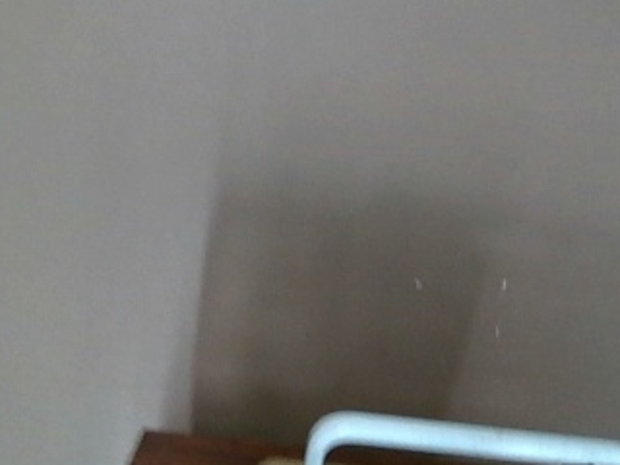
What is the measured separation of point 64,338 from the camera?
1.559ft

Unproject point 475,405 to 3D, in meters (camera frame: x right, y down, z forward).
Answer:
(0.109, 0.114, 0.489)

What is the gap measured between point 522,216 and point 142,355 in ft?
0.82

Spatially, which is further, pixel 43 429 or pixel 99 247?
pixel 43 429

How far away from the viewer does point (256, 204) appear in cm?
45.0

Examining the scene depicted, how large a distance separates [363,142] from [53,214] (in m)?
0.18

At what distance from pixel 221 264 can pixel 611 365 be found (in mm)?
261

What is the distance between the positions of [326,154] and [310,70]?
4.9cm

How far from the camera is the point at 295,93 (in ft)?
1.41

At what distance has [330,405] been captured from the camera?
1.605 feet

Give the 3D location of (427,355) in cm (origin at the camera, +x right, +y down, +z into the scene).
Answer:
(7.5, 7.9, 47.8)

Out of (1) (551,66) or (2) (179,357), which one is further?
(2) (179,357)

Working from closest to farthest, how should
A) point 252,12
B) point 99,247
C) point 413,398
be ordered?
point 252,12
point 99,247
point 413,398

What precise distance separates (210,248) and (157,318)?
0.06 meters

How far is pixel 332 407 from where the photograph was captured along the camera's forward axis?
490 millimetres

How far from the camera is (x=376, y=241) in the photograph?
45.6cm

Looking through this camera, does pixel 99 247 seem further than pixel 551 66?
Yes

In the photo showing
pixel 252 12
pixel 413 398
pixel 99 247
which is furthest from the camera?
pixel 413 398

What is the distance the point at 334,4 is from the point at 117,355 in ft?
0.82

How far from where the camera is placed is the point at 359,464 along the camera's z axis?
366mm

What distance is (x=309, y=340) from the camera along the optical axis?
1.560 ft

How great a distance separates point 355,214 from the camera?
0.45 meters

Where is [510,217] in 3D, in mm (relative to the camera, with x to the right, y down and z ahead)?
(123, -9, 451)
